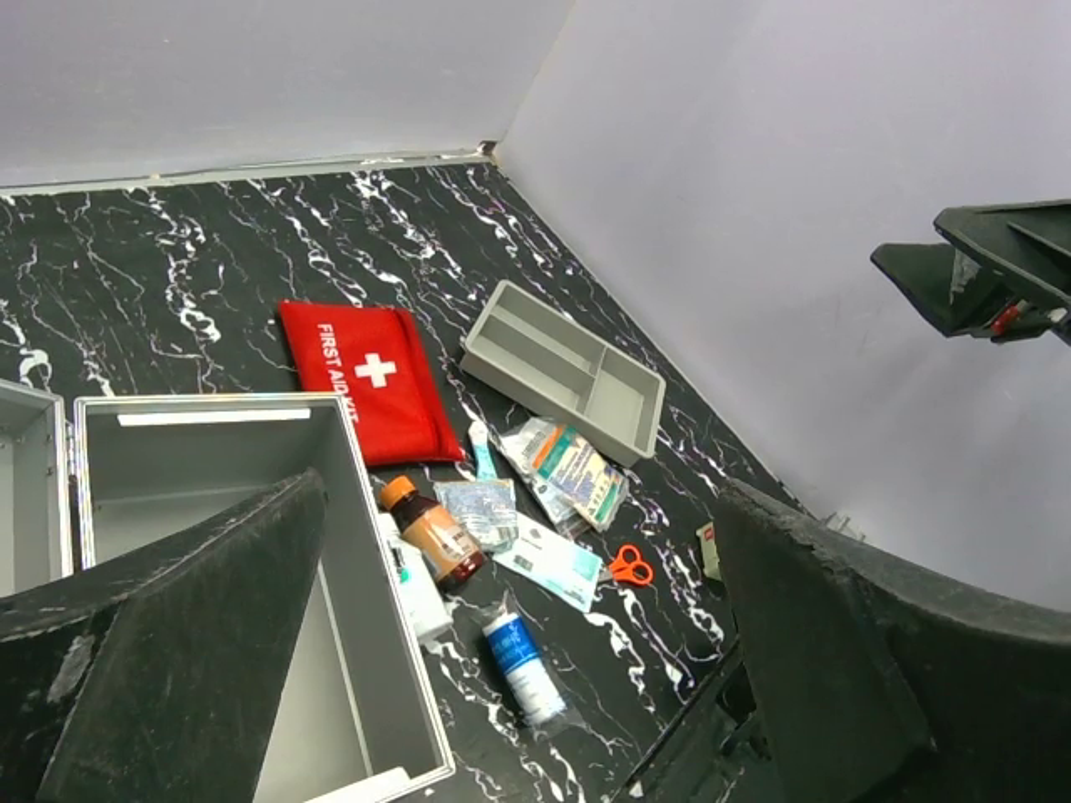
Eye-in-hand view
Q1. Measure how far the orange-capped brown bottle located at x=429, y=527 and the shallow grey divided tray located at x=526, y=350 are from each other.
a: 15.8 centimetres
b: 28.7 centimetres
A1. b

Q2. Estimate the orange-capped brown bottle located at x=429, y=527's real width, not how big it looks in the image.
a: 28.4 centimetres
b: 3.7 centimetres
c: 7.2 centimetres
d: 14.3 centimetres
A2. b

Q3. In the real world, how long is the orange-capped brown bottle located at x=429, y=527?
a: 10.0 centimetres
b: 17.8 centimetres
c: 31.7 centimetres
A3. a

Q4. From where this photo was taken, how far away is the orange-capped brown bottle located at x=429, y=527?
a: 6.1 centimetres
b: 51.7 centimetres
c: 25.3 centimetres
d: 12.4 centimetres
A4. b

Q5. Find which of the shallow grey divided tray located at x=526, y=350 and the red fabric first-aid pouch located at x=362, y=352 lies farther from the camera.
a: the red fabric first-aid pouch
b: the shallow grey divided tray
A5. b

